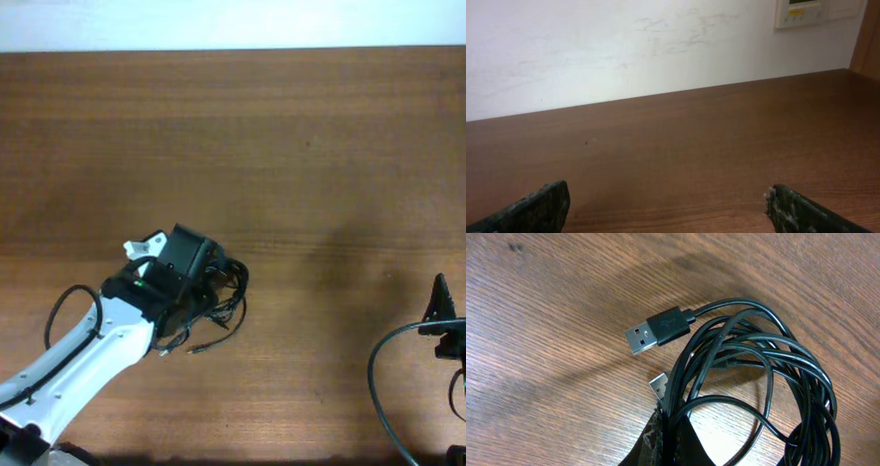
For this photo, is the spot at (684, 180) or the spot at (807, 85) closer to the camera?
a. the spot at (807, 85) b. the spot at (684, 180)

b

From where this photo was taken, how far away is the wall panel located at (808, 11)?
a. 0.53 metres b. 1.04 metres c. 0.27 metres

a

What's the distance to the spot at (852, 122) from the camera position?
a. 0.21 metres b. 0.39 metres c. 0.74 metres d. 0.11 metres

b

